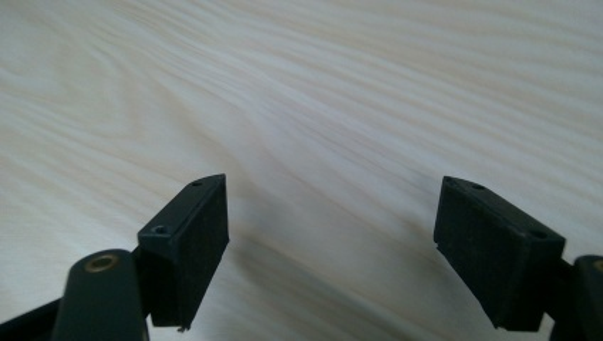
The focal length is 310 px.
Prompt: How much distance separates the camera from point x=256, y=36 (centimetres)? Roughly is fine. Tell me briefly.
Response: The distance from the camera to point x=256, y=36 is 14 centimetres.

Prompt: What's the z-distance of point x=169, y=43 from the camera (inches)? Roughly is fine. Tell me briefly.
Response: The distance from the camera to point x=169, y=43 is 6 inches.

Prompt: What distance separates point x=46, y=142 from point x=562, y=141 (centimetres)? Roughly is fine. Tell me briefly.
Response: The vector from point x=46, y=142 to point x=562, y=141 has a length of 21 centimetres.

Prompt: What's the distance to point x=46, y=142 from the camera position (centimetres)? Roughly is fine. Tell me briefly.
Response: The distance between the lens and point x=46, y=142 is 13 centimetres.

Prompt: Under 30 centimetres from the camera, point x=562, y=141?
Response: yes

